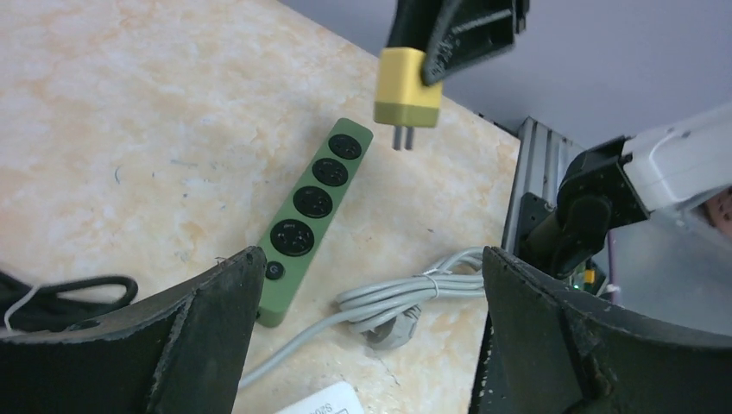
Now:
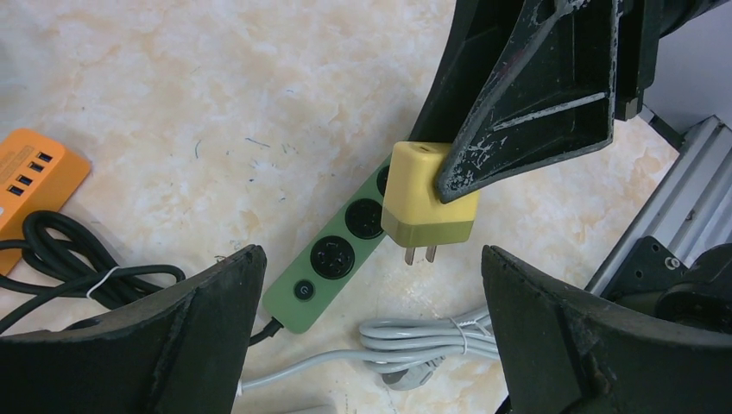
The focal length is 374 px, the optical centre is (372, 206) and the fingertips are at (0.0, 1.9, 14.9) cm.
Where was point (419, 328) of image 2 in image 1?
[393, 278]
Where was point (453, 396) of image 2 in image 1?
[439, 348]
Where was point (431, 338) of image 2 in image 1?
[405, 284]
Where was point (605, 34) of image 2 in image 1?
out of view
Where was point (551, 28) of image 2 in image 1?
out of view
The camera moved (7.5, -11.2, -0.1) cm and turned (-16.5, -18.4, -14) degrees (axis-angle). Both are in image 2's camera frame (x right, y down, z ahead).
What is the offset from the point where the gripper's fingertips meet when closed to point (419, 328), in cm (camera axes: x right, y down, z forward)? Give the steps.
Same point in image 1: (393, 278)
Lens distortion: small
Without the rotation = (393, 278) rotated by (16.5, 18.4, 14) degrees = (512, 189)
Parallax in y = 189 - 328 = -139 px
Pixels from centre = 189 - 206 = -17 px
Depth = (focal length × move down - pixels from centre × move ahead) / parallax = (374 × (-11.2) - (-17) × (-0.1)) / (-139) = (-4188.8 - 1.7) / (-139) = -4190.5 / (-139) = 30.1 cm
Right of the camera = (x - centre x) × depth / focal length = (419 - 372) × 30.1 / 374 = 3.8 cm
Down from the camera = (y - centre y) × depth / focal length = (328 - 206) × 30.1 / 374 = 9.8 cm
From the fingertips = (right, down, depth) - fingertips = (3.8, 9.8, 30.1) - (0.0, 1.9, 14.9) = (3.8, 7.9, 15.2) cm
Between the fingers? no
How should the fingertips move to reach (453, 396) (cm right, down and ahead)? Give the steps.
Same point in image 1: (439, 348)
Lens distortion: small
Without the rotation = (439, 348) rotated by (16.5, 18.4, 14) degrees = (538, 269)
Parallax in y = 269 - 396 = -127 px
Pixels from centre = 269 - 206 = 63 px
Depth = (focal length × move down - pixels from centre × move ahead) / parallax = (374 × (-11.2) - 63 × (-0.1)) / (-127) = (-4188.8 - (-6.3)) / (-127) = -4182.5 / (-127) = 32.9 cm
Right of the camera = (x - centre x) × depth / focal length = (453 - 372) × 32.9 / 374 = 7.1 cm
Down from the camera = (y - centre y) × depth / focal length = (396 - 206) × 32.9 / 374 = 16.7 cm
From the fingertips = (right, down, depth) - fingertips = (7.1, 16.7, 32.9) - (0.0, 1.9, 14.9) = (7.1, 14.8, 18.0) cm
Between the fingers? no
